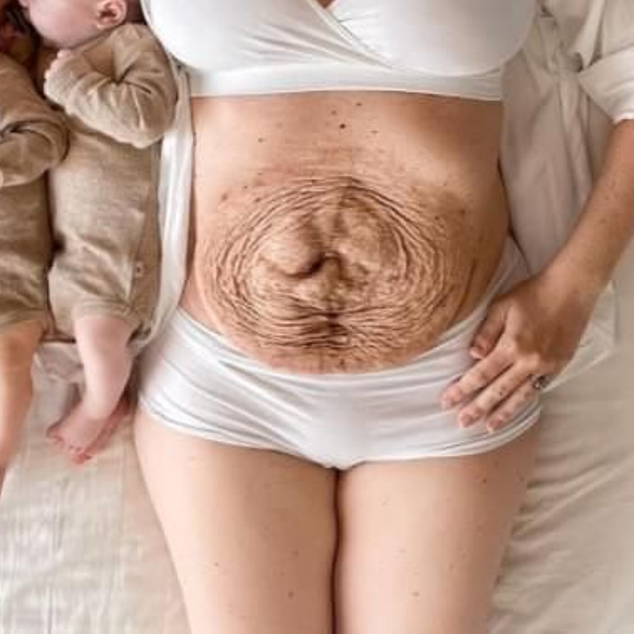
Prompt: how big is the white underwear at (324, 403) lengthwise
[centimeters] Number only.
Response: 34.8

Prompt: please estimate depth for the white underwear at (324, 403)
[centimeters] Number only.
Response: 174.2

